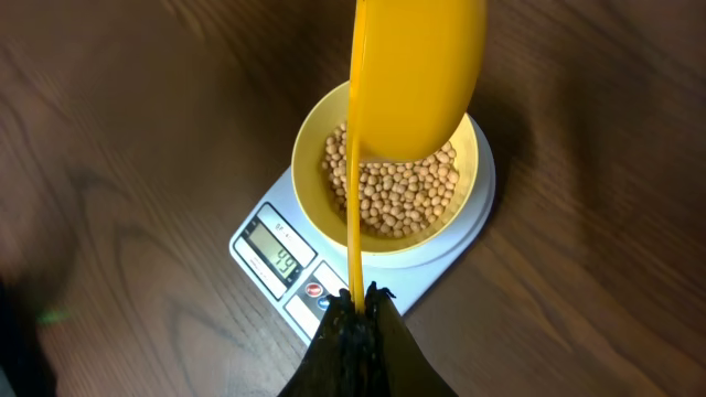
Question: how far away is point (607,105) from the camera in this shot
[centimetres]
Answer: 26.9 centimetres

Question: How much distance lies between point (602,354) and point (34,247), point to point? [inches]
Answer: 22.4 inches

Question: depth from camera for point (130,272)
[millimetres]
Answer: 368 millimetres

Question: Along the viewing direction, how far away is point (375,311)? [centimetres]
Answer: 8.0 centimetres

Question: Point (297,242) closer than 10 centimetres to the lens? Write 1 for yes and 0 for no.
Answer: 0

